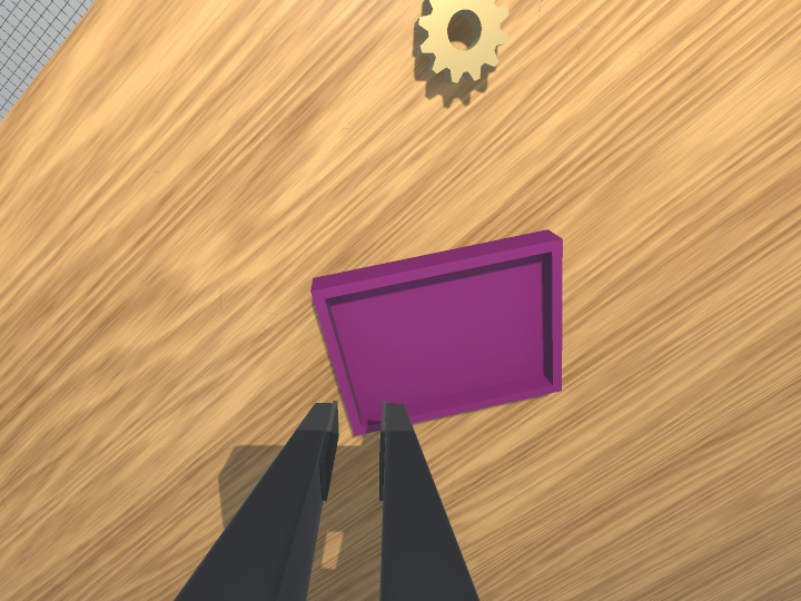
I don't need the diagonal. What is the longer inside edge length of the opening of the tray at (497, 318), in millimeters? 91 mm
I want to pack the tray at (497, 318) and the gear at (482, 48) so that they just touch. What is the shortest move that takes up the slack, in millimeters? 60 mm
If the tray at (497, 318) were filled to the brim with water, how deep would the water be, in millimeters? 9 mm
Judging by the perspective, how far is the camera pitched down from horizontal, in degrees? 63 degrees
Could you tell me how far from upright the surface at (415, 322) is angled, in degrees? 90 degrees
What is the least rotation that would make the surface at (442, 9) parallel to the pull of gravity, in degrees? 90 degrees
